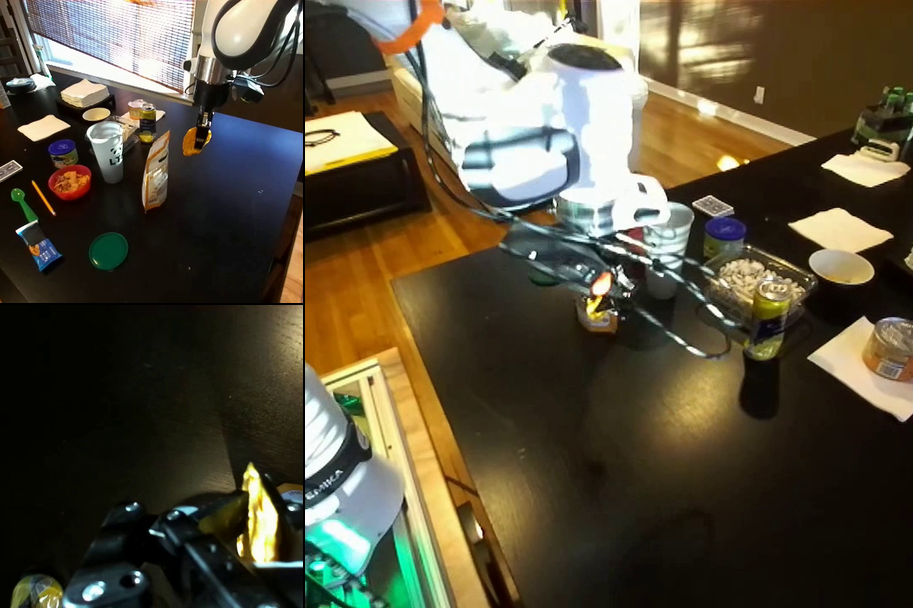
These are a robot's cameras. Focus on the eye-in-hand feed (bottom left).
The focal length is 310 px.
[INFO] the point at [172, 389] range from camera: 273 millimeters.
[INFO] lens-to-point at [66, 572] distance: 366 millimeters.
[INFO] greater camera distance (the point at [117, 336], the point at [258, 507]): The point at [117, 336].
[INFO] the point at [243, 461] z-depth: 299 millimeters.
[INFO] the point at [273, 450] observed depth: 292 millimeters.
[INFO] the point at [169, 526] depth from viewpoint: 114 millimeters.
